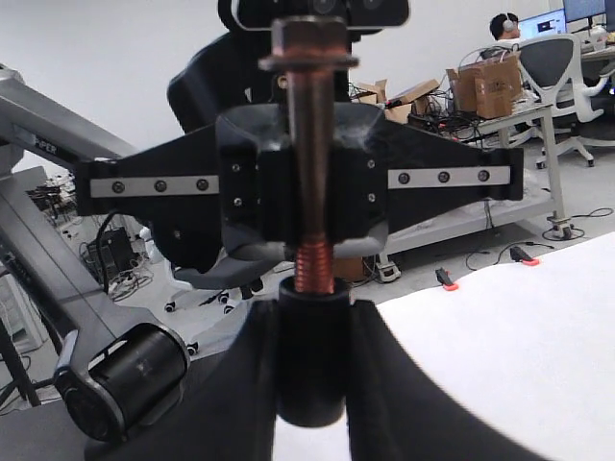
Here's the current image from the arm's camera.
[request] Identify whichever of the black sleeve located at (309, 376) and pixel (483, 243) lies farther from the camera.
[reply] Pixel (483, 243).
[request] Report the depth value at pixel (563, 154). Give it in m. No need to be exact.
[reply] 4.2 m.
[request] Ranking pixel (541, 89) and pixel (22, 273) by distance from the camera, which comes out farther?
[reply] Pixel (541, 89).
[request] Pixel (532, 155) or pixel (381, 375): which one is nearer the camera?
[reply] Pixel (381, 375).
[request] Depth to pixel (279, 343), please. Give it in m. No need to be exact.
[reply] 0.1 m.
